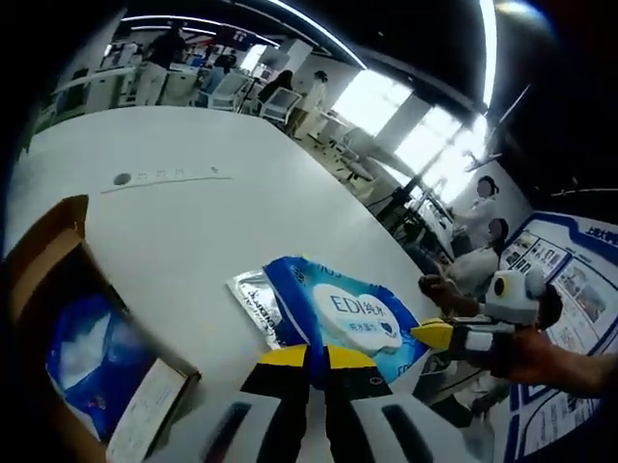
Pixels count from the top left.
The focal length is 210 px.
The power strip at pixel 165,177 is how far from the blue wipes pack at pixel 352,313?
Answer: 0.397 m
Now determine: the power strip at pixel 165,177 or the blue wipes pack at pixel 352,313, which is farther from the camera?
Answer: the power strip
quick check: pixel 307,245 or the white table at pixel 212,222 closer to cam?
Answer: the white table at pixel 212,222
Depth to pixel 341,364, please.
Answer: 0.087 m
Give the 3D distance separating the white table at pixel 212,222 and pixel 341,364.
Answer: 0.293 m
